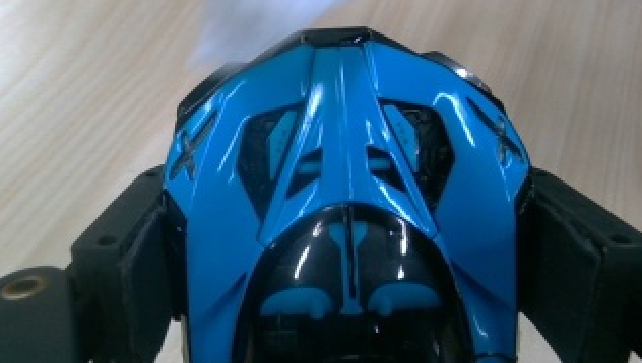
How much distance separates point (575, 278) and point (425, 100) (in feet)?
0.12

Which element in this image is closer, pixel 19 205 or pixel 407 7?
pixel 19 205

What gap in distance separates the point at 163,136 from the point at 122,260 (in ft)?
0.47

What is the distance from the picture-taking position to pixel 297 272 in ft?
0.23

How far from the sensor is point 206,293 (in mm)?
73

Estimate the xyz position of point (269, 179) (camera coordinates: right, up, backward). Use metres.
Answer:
(-0.008, 0.000, -0.071)

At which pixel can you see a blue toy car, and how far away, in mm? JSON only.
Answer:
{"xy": [346, 222], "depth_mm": 70}

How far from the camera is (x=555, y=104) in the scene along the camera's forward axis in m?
0.24

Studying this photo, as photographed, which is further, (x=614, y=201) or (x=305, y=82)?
(x=614, y=201)

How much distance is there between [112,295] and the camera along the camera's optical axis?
6.3 centimetres

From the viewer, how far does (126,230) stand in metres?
0.07

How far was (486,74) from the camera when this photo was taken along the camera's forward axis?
0.24 meters

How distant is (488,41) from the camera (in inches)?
9.96

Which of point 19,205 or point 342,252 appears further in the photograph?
point 19,205

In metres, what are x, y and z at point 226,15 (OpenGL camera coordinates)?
(-0.052, 0.090, -0.233)

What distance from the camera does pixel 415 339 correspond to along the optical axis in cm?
7.2

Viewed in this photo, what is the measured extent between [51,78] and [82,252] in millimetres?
177

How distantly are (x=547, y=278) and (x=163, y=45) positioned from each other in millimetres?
203
